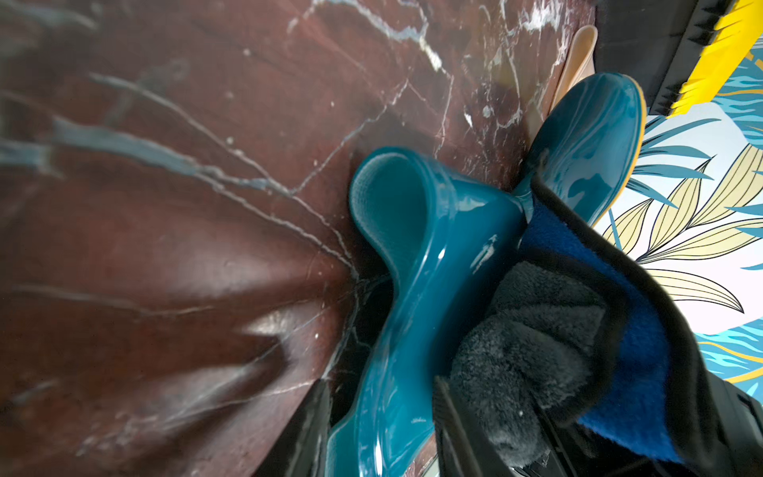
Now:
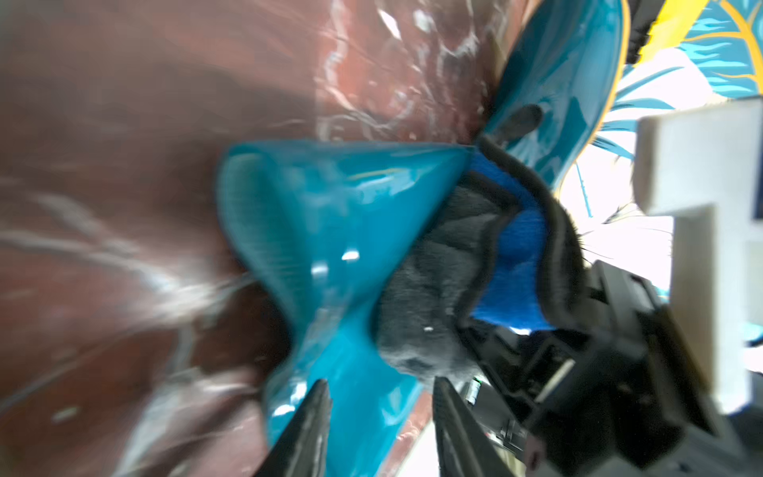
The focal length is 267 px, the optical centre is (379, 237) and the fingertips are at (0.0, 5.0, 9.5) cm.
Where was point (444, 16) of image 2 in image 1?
[501, 103]
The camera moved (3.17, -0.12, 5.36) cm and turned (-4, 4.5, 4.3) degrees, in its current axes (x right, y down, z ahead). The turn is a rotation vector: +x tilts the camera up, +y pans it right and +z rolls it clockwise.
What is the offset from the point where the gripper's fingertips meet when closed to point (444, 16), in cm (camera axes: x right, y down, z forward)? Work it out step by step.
Same point in image 1: (501, 103)
Lens distortion: small
With the camera's turn undone = (501, 103) rotated by (4, -4.5, -4.3) degrees = (470, 75)
Disparity in y = 75 − 16 = 59 px
Pixels from centre = 75 − 237 = -162 px
Depth = (focal length × move down − pixels from centre × move ahead) ÷ disparity = (267 × (-0.12) − (-162) × 5.36) ÷ 59 = (-32.04 − (-868.32)) ÷ 59 = 836.28 ÷ 59 = 14.2 cm
Right of the camera ≈ 3.5 cm
Down from the camera ≈ -11.0 cm
Offset = (right, down, depth) − fingertips = (3.5, -11.0, 14.2) − (0.0, 5.0, 9.5) = (3.5, -16.0, 4.7) cm
Is that point where the fingertips would close? no
